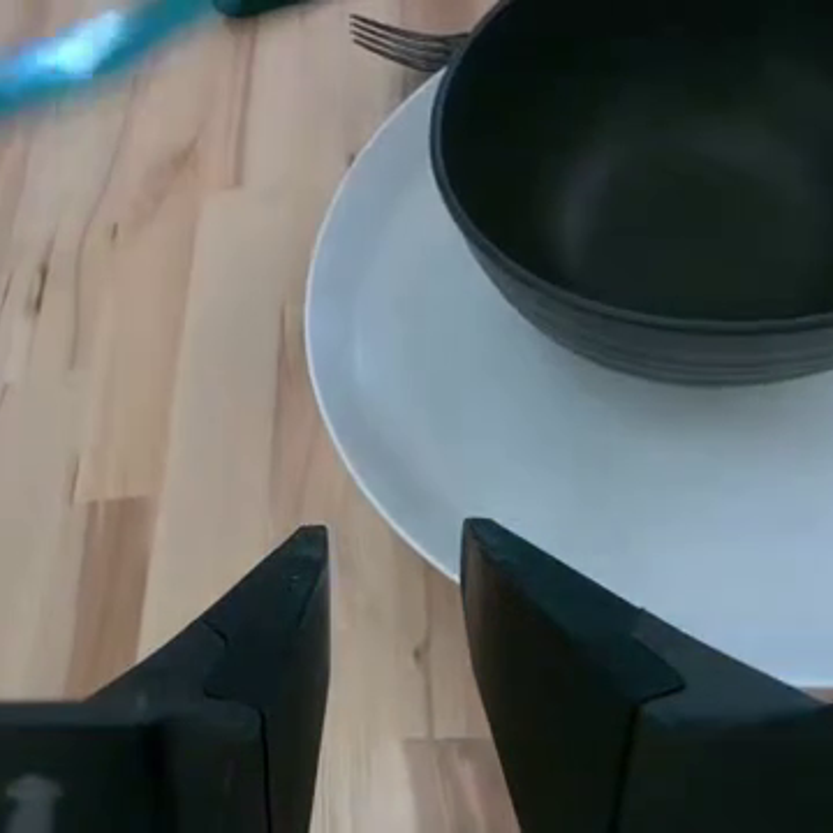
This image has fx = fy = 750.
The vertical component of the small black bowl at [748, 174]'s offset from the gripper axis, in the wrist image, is five centimetres up.
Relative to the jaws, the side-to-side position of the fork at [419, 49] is three centimetres to the right.
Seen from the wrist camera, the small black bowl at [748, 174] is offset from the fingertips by thirteen centimetres to the right.
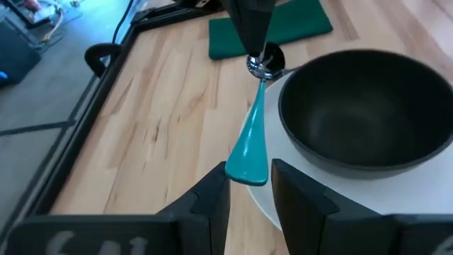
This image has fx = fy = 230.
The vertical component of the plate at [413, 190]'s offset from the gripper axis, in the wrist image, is eight centimetres down.
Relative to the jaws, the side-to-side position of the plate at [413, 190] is seventeen centimetres to the right.
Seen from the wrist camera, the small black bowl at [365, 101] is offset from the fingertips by fifteen centimetres to the right.
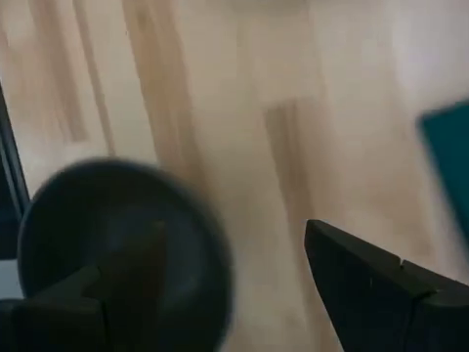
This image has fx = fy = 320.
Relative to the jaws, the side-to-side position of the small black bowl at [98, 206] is ten centimetres to the left.
